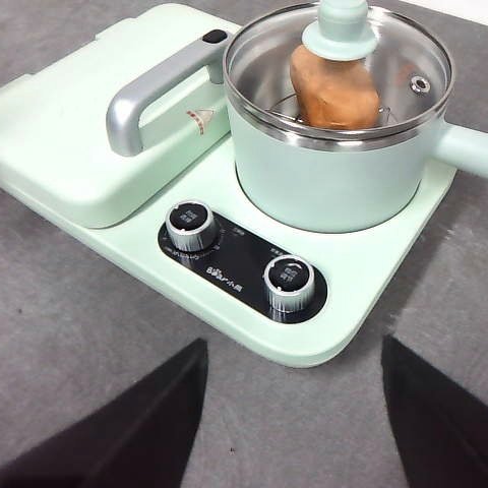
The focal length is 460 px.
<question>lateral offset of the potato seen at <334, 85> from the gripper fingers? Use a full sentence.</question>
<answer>Lining my fingers up with the potato seen at <334, 85> takes a sideways move of 2.9 cm to the right.</answer>
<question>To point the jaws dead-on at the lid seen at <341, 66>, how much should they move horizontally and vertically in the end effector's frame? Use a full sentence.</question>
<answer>In the wrist camera view, aligning the jaws with the lid seen at <341, 66> takes a move of 3.2 cm to the right and 7.1 cm up.</answer>
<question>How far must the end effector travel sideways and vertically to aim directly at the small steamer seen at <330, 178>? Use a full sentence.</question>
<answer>In the plane perpendicular to the gripper's axis, the tool must move to align with the small steamer seen at <330, 178> by 2.4 cm to the right and 0.4 cm up.</answer>
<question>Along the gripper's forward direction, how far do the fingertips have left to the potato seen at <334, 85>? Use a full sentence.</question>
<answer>The forward distance from the fingertips along the gripper's axis to the potato seen at <334, 85> is 23.2 cm.</answer>
